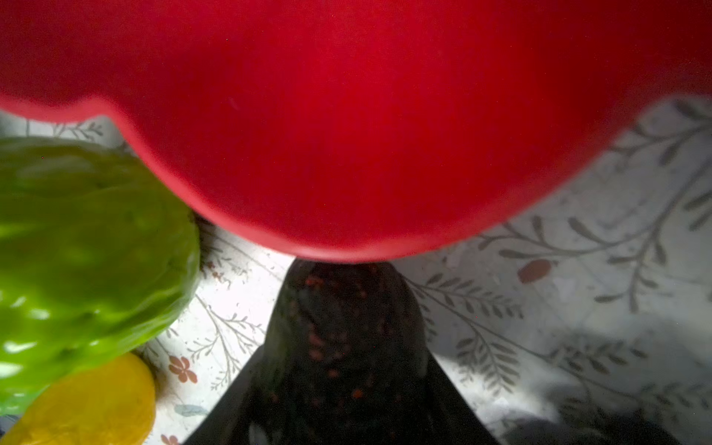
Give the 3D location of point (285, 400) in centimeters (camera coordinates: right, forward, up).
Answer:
(-1.5, 6.6, -4.6)

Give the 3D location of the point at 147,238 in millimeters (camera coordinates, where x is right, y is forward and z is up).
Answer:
(-62, 80, -6)

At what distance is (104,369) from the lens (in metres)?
0.125

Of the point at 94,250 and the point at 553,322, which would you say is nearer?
the point at 94,250

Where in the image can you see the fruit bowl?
[347,134]

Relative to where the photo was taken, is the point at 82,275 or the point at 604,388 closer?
the point at 82,275

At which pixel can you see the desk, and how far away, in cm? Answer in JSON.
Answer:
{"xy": [540, 308], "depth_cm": 8.9}

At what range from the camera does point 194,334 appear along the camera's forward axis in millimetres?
131

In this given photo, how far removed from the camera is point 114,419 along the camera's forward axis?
0.115m

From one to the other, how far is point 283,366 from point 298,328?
0.034 feet

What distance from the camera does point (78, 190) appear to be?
71 millimetres

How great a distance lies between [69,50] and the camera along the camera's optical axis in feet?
0.200

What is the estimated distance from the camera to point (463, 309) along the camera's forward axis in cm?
9.6

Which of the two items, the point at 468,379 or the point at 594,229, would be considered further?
the point at 468,379

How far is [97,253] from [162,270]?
0.059ft

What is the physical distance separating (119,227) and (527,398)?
156 millimetres

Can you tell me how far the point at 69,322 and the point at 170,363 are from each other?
99 millimetres

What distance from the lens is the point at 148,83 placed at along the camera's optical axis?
5.6cm

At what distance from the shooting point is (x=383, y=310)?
7.3 cm
